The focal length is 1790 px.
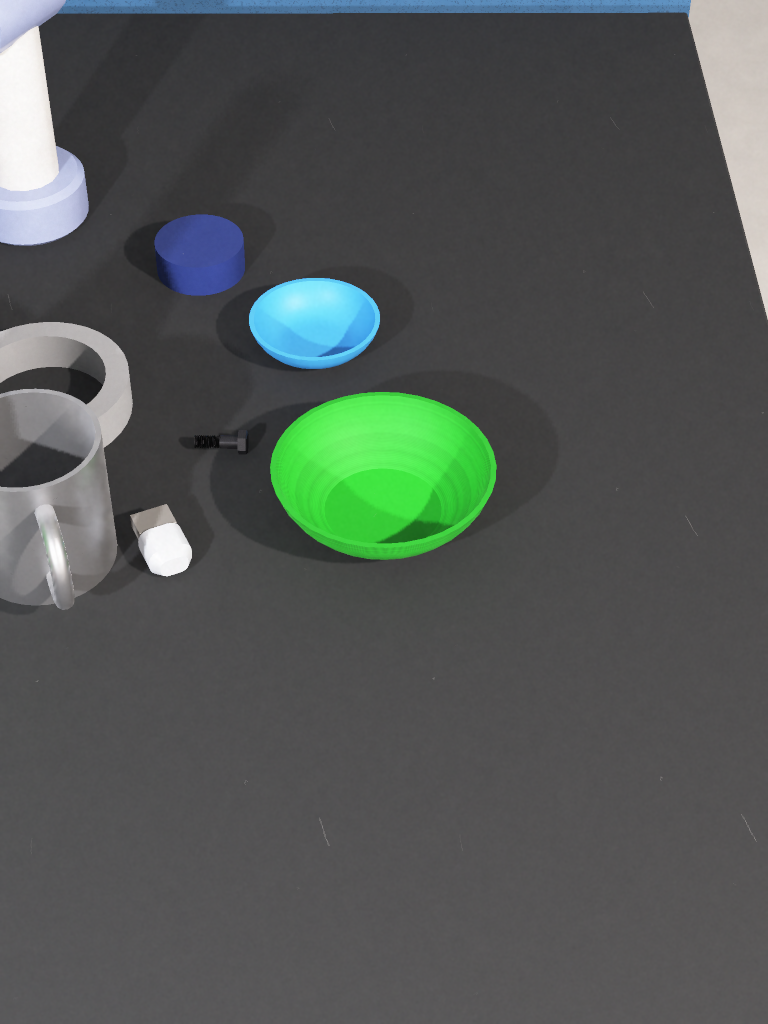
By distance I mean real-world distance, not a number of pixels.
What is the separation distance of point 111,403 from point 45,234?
0.633 ft

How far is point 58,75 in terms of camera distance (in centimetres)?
132.6

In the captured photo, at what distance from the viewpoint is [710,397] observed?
3.527 ft

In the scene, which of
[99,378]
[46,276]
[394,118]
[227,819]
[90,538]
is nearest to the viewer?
[227,819]

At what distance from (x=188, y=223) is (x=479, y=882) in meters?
0.514

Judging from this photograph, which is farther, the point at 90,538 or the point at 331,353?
the point at 331,353

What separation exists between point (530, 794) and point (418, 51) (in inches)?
27.04

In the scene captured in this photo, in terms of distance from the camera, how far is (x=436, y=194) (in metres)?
1.221

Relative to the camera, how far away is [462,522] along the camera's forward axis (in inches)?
37.29

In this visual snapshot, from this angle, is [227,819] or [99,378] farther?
[99,378]

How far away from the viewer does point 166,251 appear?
1.137m

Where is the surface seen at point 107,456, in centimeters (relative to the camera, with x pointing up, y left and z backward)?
(3.2, 16.0, -103.5)

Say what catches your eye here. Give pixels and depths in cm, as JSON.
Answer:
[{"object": "mug", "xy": [56, 507], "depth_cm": 90.8}, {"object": "bowl", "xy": [314, 322], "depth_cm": 111.6}]

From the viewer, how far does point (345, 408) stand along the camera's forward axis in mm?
1018

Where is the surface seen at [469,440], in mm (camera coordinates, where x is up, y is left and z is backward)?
(40, -48, -1003)

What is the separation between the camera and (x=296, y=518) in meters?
0.948

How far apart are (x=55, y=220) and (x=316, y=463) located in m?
0.285

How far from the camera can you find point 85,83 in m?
1.318
